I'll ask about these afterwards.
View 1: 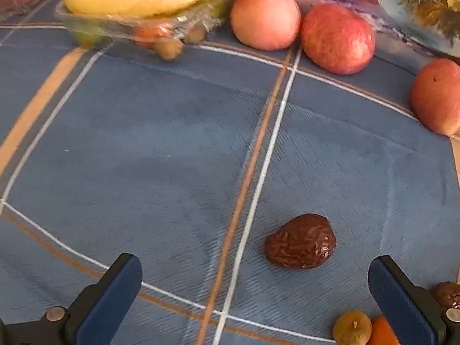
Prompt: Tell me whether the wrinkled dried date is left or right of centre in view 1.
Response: Right

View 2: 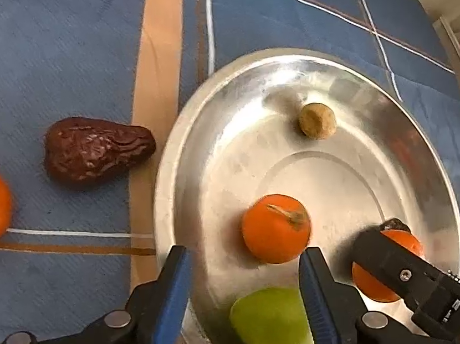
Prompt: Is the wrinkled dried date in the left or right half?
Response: Left

